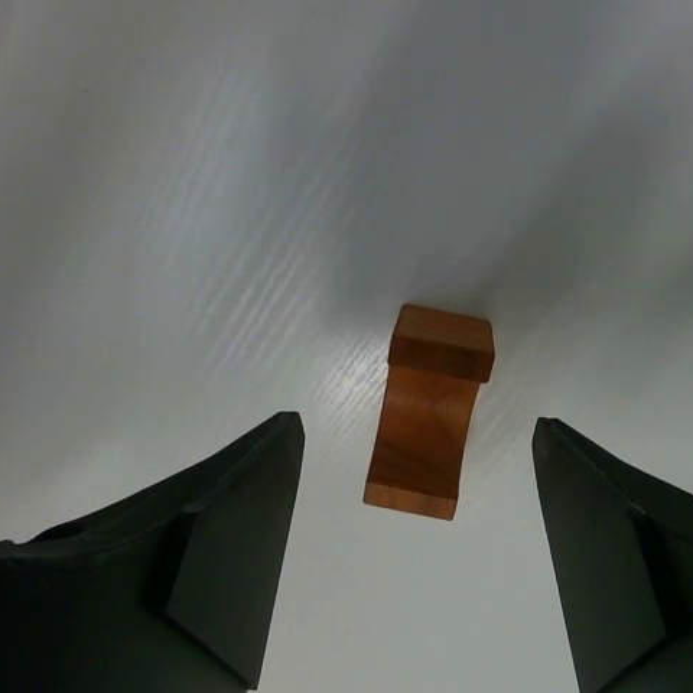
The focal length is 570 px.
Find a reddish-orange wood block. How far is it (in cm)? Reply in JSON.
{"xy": [442, 352], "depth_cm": 16.0}
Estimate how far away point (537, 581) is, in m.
0.224
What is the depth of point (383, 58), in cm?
15.8
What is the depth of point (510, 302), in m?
0.182
